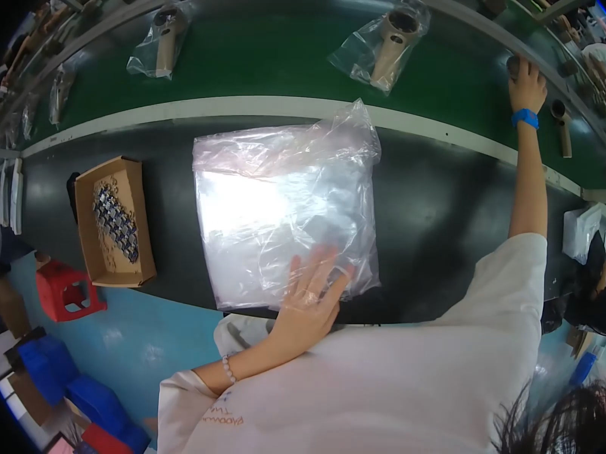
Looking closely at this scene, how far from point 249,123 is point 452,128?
323 mm

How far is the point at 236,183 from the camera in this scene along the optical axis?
0.310 m

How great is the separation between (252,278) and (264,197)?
4.65 inches

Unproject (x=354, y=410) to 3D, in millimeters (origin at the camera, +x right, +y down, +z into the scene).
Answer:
(45, 175, 166)

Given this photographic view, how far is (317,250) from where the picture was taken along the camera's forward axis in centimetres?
32.3

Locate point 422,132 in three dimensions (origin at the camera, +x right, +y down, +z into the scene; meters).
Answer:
(0.183, -0.147, 0.302)

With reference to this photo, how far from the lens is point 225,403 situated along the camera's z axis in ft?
0.666

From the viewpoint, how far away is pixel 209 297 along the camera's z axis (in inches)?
13.51

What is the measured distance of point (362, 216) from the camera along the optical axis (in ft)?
1.037

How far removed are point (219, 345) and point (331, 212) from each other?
42.8 centimetres

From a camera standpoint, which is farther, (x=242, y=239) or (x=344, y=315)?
(x=344, y=315)

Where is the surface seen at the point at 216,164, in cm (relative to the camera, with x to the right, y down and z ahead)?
(-11.9, -8.4, 29.5)

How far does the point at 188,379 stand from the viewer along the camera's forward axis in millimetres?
283

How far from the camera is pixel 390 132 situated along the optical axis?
1.019 ft

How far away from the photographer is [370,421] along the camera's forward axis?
0.484ft

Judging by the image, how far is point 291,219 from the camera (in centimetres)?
31.8

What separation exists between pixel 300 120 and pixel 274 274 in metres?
0.224

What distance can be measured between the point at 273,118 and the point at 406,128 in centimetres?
19.9

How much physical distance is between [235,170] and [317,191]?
0.116 m
